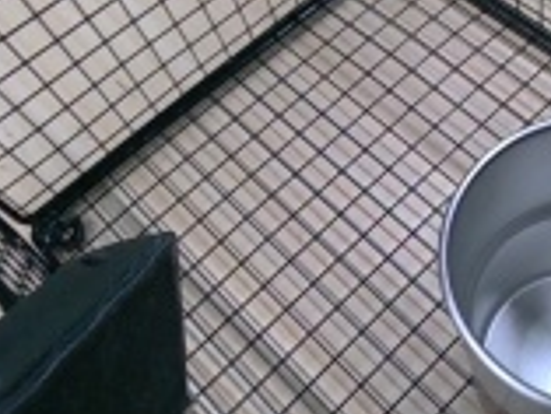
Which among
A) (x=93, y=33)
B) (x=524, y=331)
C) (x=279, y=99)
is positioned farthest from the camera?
(x=93, y=33)

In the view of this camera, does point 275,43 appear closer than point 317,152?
No

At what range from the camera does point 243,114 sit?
0.322 metres

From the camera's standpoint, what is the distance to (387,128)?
0.987 ft

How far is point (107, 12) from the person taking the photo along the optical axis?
1.228 ft

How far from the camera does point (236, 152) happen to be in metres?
0.317

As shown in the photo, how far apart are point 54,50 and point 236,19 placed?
0.084 metres

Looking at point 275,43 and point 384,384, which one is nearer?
point 384,384

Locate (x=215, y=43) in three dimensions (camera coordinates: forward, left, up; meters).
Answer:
(0.349, 0.025, 0.072)

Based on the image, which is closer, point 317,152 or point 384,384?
point 384,384

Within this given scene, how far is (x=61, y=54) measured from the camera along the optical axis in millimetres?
368

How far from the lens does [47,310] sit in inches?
3.02

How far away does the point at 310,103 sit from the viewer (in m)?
0.314

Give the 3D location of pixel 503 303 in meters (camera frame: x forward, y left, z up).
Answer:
(0.250, -0.077, -0.033)

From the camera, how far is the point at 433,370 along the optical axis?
253 mm

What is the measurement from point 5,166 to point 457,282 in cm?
22.4

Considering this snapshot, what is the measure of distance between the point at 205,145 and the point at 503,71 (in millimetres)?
125

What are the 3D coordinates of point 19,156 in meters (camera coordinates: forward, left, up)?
(0.344, 0.104, 0.021)

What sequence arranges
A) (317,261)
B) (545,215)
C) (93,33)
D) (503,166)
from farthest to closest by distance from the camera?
(93,33), (317,261), (545,215), (503,166)

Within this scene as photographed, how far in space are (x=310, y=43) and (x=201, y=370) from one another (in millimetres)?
147

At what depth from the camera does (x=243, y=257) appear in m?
0.292

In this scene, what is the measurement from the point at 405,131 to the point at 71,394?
246mm

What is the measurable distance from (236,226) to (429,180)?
75mm
